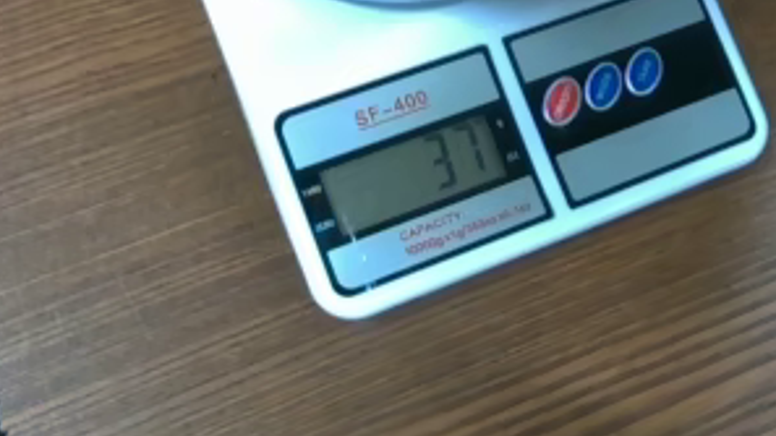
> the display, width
0.020m
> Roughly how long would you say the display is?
0.051m
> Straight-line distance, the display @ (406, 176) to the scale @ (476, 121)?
0.027m
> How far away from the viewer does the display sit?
0.246m
